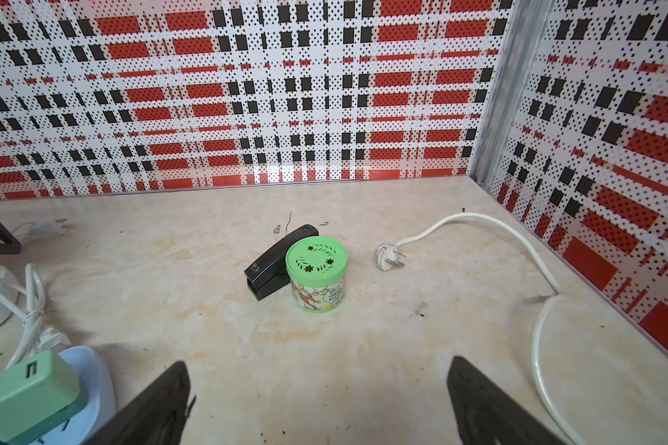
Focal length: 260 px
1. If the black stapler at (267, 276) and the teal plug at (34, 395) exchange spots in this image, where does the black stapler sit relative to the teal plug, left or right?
left
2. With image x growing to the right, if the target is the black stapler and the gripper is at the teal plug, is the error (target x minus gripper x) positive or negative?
positive
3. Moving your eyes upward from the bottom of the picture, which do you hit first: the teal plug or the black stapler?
the teal plug
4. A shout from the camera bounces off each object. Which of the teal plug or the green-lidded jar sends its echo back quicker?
the teal plug
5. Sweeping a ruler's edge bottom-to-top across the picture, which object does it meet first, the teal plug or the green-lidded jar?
the teal plug
